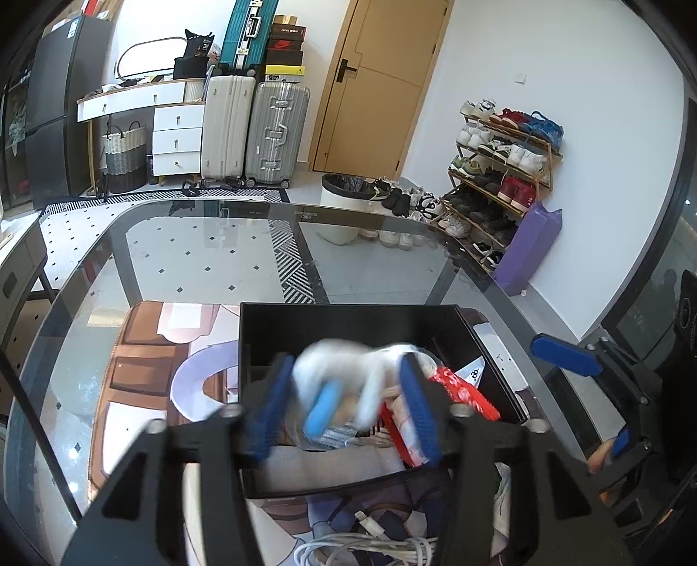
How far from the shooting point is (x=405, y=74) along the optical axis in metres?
1.753

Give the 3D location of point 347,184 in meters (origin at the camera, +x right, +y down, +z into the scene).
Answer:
(0.004, -0.525, 1.271)

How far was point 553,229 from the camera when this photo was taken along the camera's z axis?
3.571ft

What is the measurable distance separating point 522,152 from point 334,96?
1.506m

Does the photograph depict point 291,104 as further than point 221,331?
Yes

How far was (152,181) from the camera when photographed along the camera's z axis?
4.555 feet

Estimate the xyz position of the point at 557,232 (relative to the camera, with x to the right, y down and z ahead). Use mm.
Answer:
(1161, -317, 1119)

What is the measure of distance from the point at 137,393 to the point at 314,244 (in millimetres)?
319

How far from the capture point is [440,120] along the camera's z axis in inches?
73.93

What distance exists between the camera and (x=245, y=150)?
148.5 cm

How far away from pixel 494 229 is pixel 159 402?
163.4cm

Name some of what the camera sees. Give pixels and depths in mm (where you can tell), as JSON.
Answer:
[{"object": "black box", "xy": [349, 322], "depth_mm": 194}, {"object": "red-and-white soft packet", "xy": [462, 392], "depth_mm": 143}, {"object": "printed mat", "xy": [144, 357], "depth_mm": 178}, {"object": "coiled white cable", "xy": [370, 548]}, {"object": "shoe rack", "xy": [500, 173], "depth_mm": 1331}]

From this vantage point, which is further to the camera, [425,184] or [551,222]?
[425,184]

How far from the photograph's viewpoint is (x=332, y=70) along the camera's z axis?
1595mm

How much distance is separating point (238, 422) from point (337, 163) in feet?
8.003

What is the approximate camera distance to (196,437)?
0.064m

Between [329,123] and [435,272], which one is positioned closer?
[435,272]

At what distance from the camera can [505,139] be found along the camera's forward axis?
120.2 centimetres
